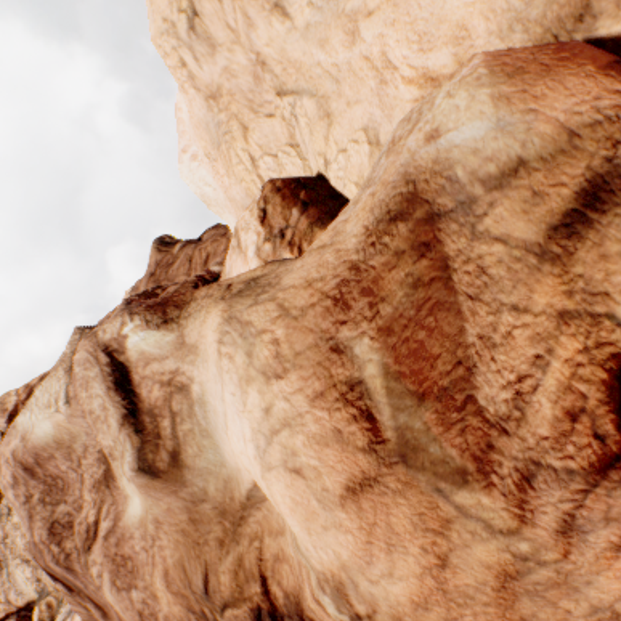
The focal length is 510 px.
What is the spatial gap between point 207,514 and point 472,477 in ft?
16.9

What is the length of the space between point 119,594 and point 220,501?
432cm

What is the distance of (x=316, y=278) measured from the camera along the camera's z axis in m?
6.60

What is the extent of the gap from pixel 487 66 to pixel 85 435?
32.9 ft

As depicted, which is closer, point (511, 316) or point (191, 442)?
point (511, 316)

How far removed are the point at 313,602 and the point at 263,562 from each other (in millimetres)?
1160

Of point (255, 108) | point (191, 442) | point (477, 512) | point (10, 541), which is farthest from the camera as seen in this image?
point (10, 541)

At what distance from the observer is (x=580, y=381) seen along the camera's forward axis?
4.84 meters

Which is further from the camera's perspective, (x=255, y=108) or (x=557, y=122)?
(x=255, y=108)

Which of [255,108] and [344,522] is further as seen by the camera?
[255,108]

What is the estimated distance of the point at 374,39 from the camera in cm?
941

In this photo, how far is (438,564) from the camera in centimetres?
541

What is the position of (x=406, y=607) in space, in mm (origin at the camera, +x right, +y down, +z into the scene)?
(1178, 3657, 5876)

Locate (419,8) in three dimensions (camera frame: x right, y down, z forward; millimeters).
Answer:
(1837, -4872, 8763)

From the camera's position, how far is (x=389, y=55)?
357 inches

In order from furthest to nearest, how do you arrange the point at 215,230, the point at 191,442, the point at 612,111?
the point at 215,230, the point at 191,442, the point at 612,111

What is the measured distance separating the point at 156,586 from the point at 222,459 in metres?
3.22

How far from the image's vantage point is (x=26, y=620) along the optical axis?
3024 cm

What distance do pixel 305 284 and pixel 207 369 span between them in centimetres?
234

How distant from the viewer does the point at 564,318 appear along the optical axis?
16.9 feet

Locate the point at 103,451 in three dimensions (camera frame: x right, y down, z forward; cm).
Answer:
(-412, 291, 1085)

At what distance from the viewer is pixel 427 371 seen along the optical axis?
5.66 meters

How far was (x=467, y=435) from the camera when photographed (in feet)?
17.2
